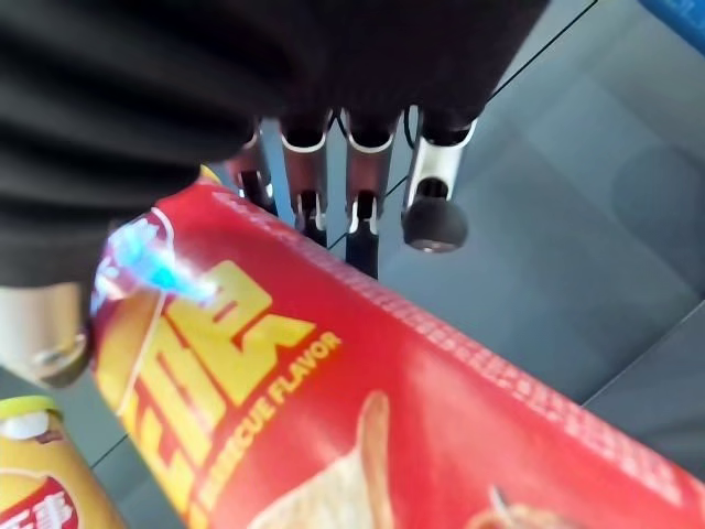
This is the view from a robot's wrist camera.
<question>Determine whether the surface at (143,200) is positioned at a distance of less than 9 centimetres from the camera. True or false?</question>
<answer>True.</answer>
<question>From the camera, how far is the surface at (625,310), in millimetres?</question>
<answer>Looks like 359 millimetres.</answer>
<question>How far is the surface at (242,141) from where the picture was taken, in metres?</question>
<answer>Roughly 0.065 metres from the viewpoint.</answer>
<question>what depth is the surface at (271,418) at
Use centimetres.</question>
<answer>Roughly 6.4 centimetres from the viewpoint.</answer>
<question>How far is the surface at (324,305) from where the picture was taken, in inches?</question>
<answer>The camera is 3.0 inches from the surface at (324,305).</answer>
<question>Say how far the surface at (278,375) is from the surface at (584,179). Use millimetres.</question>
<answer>About 427 millimetres.</answer>
